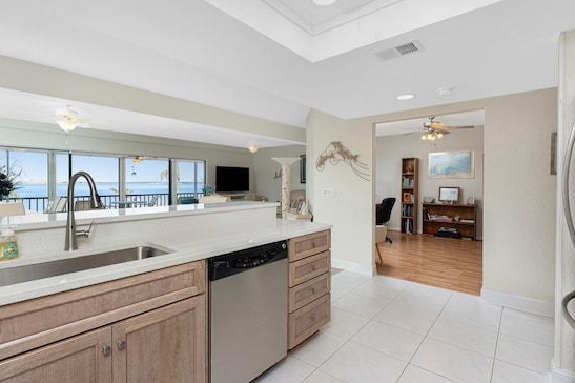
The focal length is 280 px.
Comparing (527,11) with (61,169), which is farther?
(61,169)

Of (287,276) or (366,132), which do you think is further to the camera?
(366,132)

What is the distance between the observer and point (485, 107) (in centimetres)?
298

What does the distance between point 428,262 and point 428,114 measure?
234 cm

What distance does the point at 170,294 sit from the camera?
1309 millimetres

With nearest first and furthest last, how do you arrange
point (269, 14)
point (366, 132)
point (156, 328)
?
point (156, 328)
point (269, 14)
point (366, 132)

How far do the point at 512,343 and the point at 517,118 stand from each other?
6.88ft

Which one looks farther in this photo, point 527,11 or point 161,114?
point 161,114

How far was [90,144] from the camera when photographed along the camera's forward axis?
6235 millimetres

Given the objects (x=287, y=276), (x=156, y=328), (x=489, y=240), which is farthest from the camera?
(x=489, y=240)

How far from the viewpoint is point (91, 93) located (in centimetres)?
333

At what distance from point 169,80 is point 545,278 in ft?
15.4

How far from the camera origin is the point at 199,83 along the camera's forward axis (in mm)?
3663

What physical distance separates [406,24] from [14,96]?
4214 millimetres

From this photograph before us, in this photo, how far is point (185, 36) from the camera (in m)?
1.61

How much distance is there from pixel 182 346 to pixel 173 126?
4.61 metres

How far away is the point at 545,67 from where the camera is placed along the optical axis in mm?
2150

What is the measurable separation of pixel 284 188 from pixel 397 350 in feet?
13.6

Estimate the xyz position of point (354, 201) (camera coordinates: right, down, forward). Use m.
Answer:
(0.95, 0.14, 3.96)

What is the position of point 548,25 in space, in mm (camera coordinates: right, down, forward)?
(1449, -921, 1552)

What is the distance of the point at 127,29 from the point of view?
1.55 meters

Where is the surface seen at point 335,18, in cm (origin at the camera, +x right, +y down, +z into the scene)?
(31, -112, 178)

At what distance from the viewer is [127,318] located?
117 centimetres
